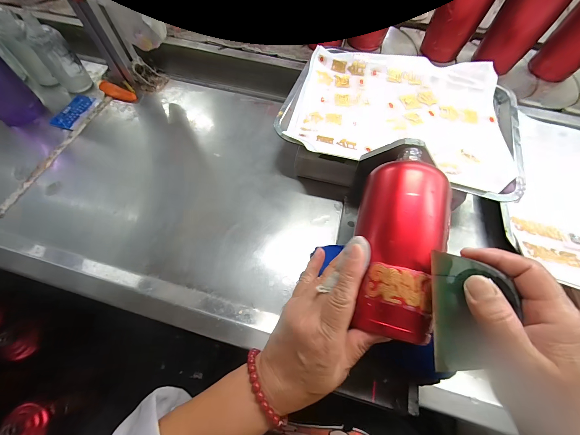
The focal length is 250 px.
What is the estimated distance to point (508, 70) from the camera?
1.633 feet

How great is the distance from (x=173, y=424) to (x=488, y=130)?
55.5 cm

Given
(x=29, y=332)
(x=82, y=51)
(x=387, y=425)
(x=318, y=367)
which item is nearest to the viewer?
(x=318, y=367)

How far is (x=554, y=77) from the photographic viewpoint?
49.7 centimetres

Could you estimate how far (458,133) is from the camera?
403 millimetres

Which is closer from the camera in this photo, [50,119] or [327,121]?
[327,121]

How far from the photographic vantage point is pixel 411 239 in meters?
0.236

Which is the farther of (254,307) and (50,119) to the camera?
(50,119)

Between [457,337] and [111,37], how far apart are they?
646 mm

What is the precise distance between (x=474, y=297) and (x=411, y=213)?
8.9 cm

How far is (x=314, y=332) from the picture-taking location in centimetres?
20.3

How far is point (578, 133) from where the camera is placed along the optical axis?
444mm

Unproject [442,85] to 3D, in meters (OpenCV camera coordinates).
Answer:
(0.269, -0.234, 0.449)

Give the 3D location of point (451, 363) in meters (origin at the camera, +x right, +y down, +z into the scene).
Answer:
(0.123, 0.111, 0.193)

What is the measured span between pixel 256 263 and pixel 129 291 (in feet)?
0.521

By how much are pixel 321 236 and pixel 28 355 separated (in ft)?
2.050

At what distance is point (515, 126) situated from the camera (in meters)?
0.386

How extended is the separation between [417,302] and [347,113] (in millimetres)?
313

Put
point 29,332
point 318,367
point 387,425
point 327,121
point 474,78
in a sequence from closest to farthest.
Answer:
1. point 318,367
2. point 387,425
3. point 327,121
4. point 474,78
5. point 29,332

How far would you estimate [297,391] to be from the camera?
209 mm

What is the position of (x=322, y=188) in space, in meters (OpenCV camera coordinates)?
(0.052, -0.046, 0.403)

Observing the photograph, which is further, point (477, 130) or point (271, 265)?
point (477, 130)

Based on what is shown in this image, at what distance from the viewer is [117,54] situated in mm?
459
